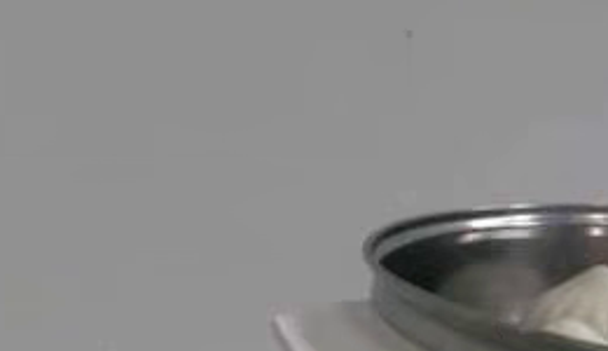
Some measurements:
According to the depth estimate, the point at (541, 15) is 62 cm from the camera.
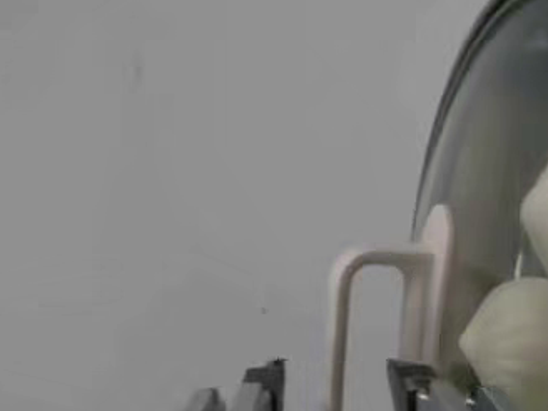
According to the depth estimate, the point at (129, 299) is 53 cm from the camera.
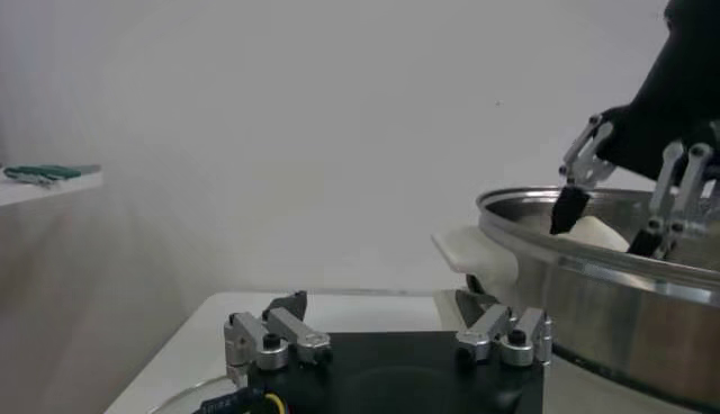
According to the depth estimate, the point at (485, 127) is 58 cm from the camera.
